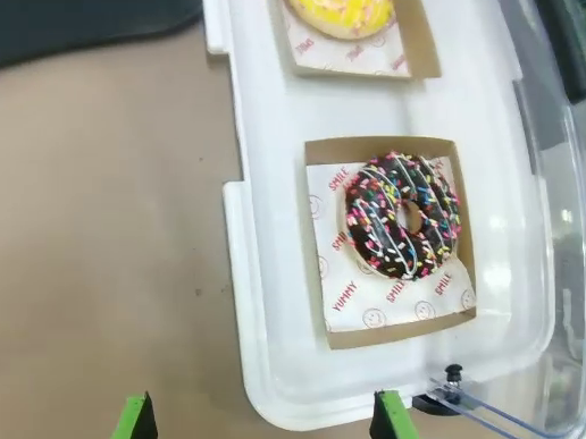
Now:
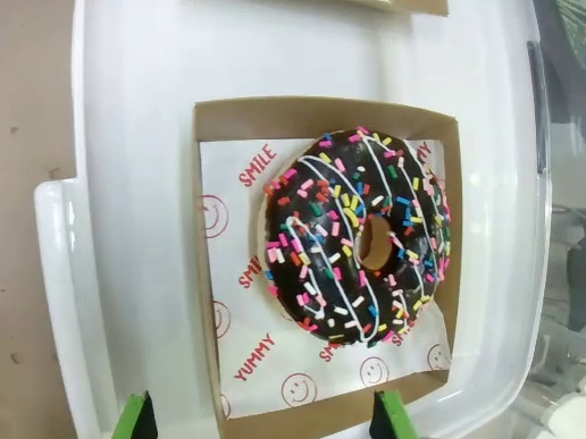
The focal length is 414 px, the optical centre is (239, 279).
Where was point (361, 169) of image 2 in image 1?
[394, 172]
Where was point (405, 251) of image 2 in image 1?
[429, 219]
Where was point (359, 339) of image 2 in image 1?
[406, 272]
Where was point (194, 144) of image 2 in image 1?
[304, 166]
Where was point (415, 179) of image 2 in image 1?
[427, 176]
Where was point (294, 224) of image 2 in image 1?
[360, 202]
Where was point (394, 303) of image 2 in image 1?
[424, 248]
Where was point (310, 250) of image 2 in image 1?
[370, 215]
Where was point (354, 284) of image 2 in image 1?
[398, 236]
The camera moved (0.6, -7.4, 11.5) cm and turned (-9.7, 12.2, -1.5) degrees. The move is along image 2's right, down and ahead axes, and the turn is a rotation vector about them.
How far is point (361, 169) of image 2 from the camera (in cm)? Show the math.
In image 1: (394, 172)
Lens distortion: too large to triangulate
Estimated depth ≈ 14.9 cm
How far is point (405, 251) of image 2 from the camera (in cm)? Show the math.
In image 1: (429, 219)
Lens distortion: too large to triangulate
Estimated depth ≈ 16.1 cm
